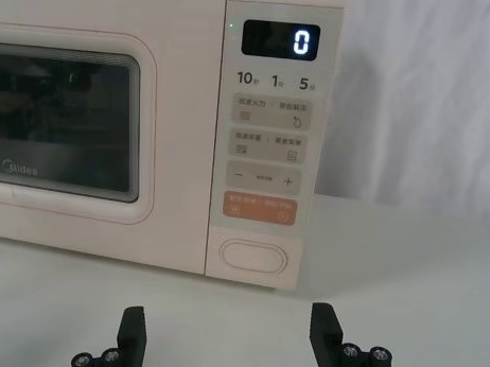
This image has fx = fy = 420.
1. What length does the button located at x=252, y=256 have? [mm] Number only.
57
